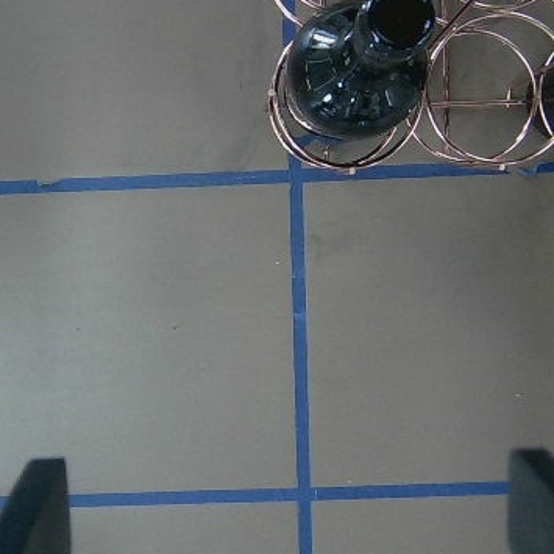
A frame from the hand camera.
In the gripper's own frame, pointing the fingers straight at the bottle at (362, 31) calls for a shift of 0.039m to the right and 0.113m up.
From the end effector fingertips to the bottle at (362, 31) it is 0.175m.
